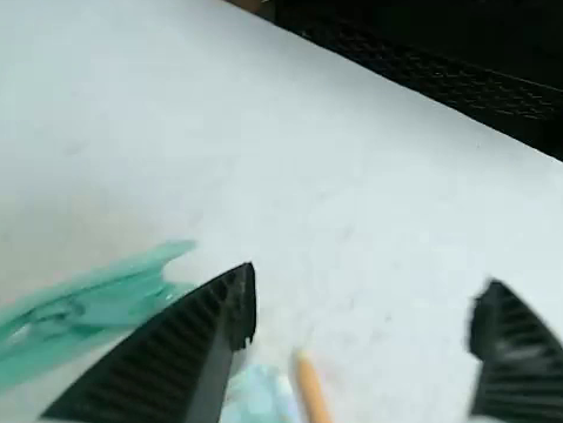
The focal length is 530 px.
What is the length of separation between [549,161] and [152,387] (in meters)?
0.436

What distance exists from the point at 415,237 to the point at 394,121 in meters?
0.107

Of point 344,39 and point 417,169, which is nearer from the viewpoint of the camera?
point 417,169

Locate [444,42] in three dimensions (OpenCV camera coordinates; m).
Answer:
(0.179, -0.185, 0.575)

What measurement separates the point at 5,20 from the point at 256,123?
22.2 centimetres

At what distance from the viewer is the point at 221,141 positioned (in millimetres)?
406

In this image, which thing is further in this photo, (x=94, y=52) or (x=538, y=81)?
(x=538, y=81)

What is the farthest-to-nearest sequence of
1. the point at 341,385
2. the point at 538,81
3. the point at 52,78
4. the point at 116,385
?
the point at 538,81 → the point at 52,78 → the point at 341,385 → the point at 116,385

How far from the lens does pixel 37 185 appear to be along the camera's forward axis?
368mm

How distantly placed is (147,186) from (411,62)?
364 millimetres

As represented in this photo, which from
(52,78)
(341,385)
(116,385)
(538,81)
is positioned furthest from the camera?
(538,81)

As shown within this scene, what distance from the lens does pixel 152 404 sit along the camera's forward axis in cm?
8.7

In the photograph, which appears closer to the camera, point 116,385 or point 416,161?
point 116,385

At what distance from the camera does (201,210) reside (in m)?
0.377

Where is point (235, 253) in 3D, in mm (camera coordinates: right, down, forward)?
(-32, 29, 366)

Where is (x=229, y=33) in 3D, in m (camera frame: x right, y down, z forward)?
(-0.045, -0.155, 0.458)

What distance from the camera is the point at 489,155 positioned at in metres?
0.437

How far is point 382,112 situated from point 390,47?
196 millimetres

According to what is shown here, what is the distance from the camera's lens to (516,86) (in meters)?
0.585

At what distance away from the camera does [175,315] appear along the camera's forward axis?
0.370 ft

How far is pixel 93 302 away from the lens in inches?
13.25

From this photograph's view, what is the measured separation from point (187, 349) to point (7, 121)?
1.153 ft

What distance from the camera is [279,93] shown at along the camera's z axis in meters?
0.436
